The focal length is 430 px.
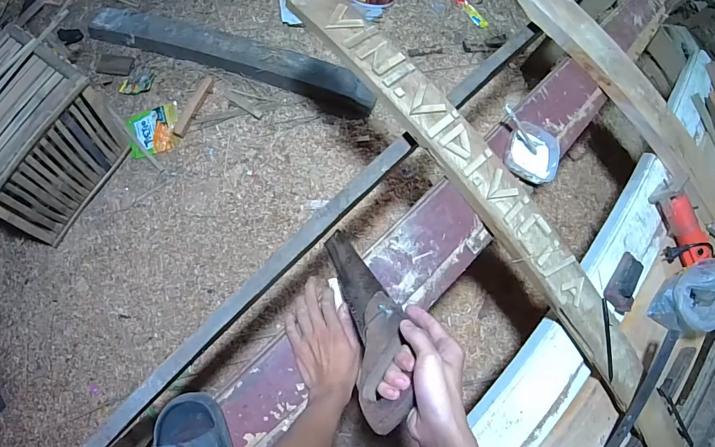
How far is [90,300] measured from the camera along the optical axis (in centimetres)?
106.1

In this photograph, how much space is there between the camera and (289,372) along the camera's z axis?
570 mm

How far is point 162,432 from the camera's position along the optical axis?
1.576 ft

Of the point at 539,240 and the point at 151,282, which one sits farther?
the point at 151,282

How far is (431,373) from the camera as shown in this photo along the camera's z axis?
36.1 cm

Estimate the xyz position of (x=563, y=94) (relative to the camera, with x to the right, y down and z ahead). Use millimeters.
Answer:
(413, -266, 762)

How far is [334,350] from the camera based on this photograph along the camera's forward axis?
0.55m

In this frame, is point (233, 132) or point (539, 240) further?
point (233, 132)

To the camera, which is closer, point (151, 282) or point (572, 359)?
point (572, 359)

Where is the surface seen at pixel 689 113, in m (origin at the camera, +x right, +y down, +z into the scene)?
(0.910, -0.322, 0.882)

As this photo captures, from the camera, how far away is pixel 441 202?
658 millimetres

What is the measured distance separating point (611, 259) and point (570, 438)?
34.1 centimetres

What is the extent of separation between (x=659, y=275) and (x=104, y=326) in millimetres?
1412

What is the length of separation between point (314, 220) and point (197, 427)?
0.35 meters

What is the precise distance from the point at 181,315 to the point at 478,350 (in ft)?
2.63

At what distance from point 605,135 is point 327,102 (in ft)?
3.20

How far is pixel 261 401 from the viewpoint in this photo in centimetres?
55.3

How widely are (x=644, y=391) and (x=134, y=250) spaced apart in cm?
129.9

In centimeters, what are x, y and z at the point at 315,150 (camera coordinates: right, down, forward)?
(-12.5, -21.7, 125.4)

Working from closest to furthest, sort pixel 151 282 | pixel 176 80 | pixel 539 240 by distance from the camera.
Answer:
pixel 539 240 → pixel 151 282 → pixel 176 80

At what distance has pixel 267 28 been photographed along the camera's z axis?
54.02 inches

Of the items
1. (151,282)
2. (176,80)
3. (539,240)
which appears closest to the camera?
(539,240)

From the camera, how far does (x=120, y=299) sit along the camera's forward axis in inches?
42.59
